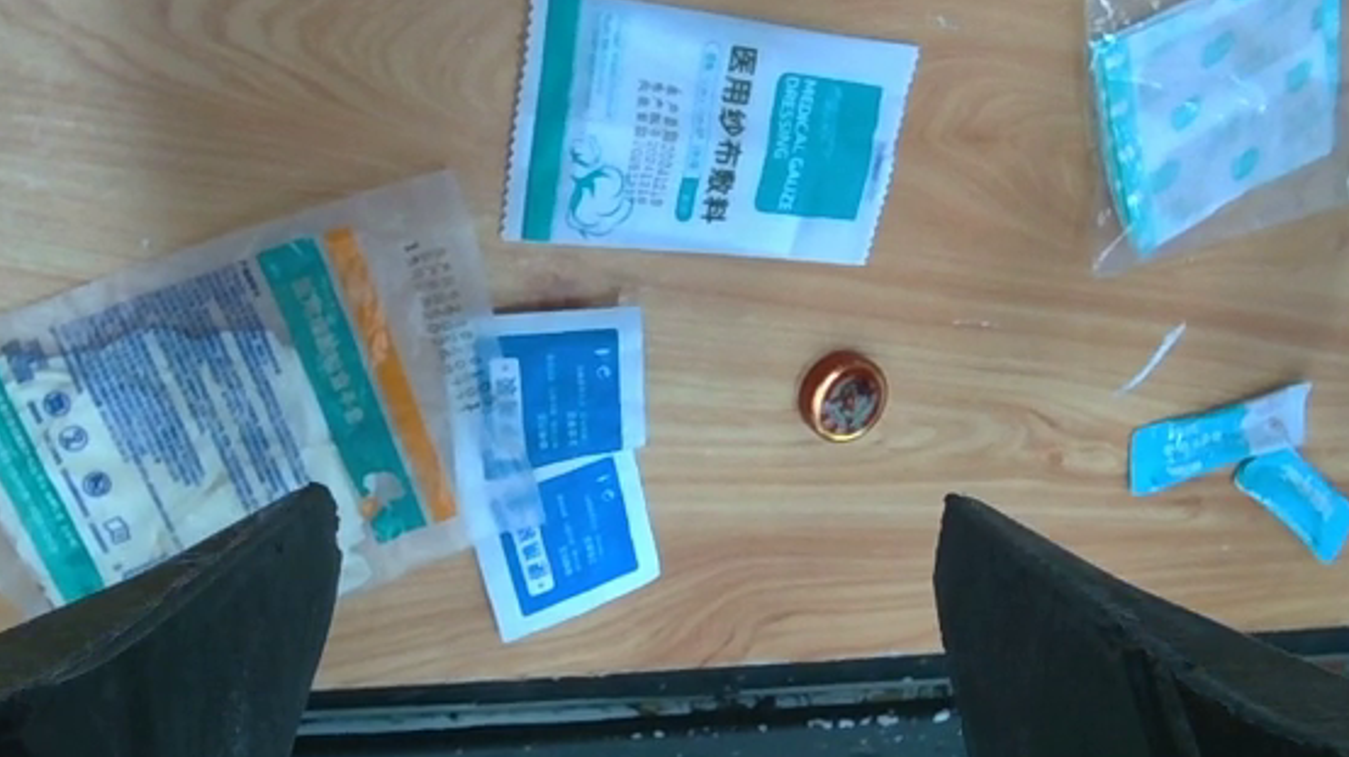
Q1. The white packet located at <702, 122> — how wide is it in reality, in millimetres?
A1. 58 mm

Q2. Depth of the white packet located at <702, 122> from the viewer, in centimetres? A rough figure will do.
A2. It's roughly 26 cm from the lens.

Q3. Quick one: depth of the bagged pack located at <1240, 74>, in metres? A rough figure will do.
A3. 0.31 m, roughly.

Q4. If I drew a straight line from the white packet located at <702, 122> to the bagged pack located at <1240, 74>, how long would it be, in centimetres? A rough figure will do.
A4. Roughly 17 cm in a straight line.

